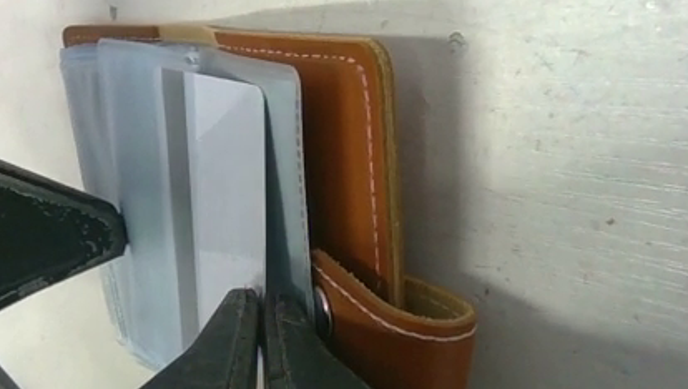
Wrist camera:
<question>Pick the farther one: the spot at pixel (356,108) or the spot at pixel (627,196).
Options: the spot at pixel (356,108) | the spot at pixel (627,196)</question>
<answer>the spot at pixel (356,108)</answer>
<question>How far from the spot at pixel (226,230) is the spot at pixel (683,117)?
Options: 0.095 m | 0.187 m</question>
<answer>0.095 m</answer>
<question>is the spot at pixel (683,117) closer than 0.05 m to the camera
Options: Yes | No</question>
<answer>No</answer>
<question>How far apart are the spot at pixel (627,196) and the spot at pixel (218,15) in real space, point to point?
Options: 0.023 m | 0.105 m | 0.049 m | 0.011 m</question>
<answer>0.105 m</answer>
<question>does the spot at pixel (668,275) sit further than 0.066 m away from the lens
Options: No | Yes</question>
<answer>Yes</answer>
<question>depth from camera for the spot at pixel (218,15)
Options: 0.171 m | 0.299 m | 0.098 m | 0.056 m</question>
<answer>0.171 m</answer>
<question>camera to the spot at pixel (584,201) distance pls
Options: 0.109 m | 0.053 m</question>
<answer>0.109 m</answer>
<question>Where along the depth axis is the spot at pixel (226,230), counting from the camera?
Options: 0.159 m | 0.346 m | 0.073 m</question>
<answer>0.159 m</answer>
